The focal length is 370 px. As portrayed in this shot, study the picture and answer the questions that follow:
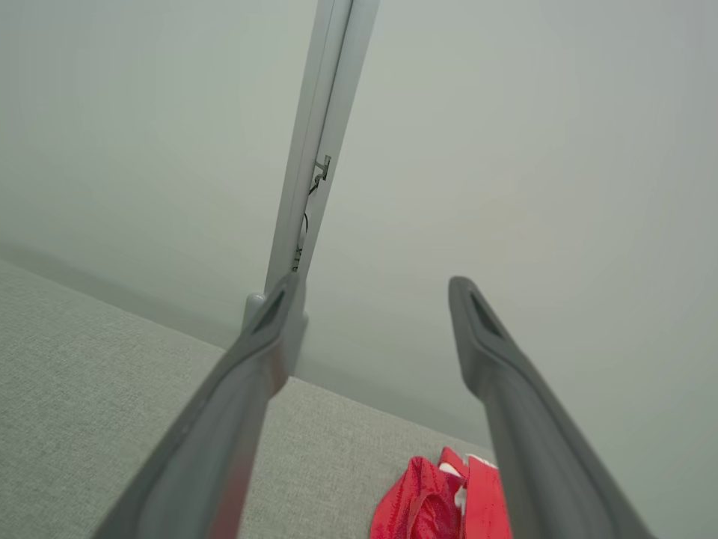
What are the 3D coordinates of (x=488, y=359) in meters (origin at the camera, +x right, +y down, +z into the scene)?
(0.028, 0.019, 0.077)

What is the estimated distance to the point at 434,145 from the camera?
45.0 centimetres

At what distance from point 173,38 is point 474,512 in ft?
1.970

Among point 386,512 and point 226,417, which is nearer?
point 226,417

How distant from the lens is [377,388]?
66.2 cm

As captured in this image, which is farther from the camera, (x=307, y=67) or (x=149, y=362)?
(x=307, y=67)

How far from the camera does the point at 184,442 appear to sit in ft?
0.205

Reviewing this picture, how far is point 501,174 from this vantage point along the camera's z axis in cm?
44.5

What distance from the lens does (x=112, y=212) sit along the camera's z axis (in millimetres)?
616

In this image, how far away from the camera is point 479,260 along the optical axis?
0.505 metres

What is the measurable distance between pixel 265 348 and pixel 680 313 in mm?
603

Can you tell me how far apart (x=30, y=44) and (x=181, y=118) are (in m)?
0.247

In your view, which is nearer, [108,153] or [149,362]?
[149,362]

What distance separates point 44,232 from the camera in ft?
2.205

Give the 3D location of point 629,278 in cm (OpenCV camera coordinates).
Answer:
(36.2, 1.2, 46.3)

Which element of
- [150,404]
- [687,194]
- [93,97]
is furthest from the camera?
[93,97]

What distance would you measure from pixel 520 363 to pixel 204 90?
53.9cm

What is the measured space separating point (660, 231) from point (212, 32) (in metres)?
0.611

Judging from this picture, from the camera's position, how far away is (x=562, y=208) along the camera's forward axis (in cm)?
44.5

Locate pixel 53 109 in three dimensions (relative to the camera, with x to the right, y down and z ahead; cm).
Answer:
(-45.7, -23.9, 55.4)

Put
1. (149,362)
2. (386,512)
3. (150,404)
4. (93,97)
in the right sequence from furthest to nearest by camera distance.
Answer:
(93,97)
(149,362)
(150,404)
(386,512)

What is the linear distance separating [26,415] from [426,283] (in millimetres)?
442

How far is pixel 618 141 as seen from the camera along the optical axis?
1.300 feet
